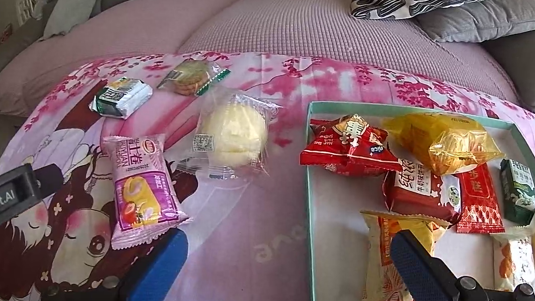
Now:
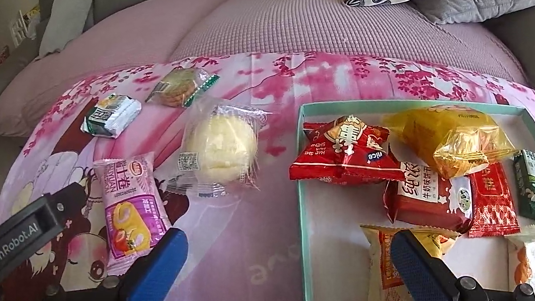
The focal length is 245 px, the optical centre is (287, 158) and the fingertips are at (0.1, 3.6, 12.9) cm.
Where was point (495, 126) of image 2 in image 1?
[484, 131]
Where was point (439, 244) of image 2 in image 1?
[432, 230]
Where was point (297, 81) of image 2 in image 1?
[304, 82]
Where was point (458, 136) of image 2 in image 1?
[450, 137]
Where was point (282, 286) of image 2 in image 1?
[286, 265]
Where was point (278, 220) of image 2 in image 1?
[284, 204]
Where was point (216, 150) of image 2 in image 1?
[232, 134]
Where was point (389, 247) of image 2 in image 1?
[387, 230]
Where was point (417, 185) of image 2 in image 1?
[412, 180]
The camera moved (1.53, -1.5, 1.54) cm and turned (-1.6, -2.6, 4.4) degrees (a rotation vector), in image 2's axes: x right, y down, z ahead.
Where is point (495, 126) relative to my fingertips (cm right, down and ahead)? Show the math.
Match in image 1: (484, 131)
Lens distortion: too large to triangulate
Depth ≈ 12.2 cm
Right of the camera ≈ 14.4 cm
Down from the camera ≈ -2.2 cm
From the fingertips = (right, down, depth) - fingertips = (14.4, -2.2, 12.2) - (0.1, 3.6, 12.9) = (14.3, -5.8, -0.7) cm
Between the fingers? no
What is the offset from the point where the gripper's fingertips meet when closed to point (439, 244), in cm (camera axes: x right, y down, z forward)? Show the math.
Match in image 1: (432, 230)
Lens distortion: too large to triangulate
Depth ≈ 11.3 cm
Right of the camera ≈ 8.6 cm
Down from the camera ≈ 4.8 cm
From the fingertips = (right, down, depth) - fingertips = (8.6, 4.8, 11.3) - (0.1, 3.6, 12.9) = (8.5, 1.2, -1.6) cm
Between the fingers? no
